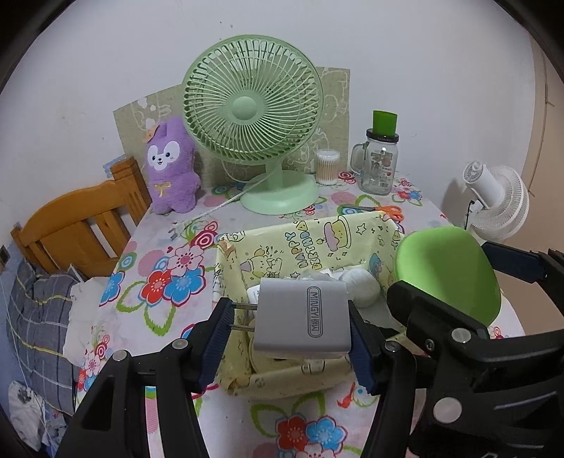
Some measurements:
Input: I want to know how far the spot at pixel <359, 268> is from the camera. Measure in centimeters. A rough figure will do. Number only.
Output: 27
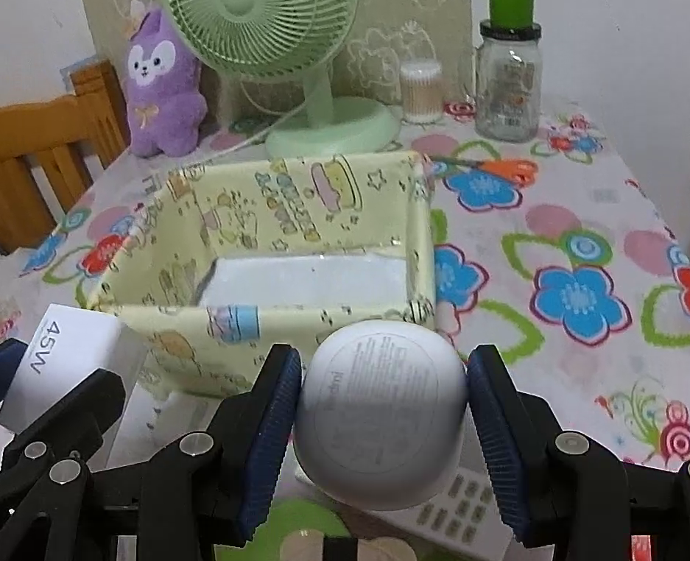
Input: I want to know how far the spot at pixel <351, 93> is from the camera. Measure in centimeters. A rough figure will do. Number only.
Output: 63
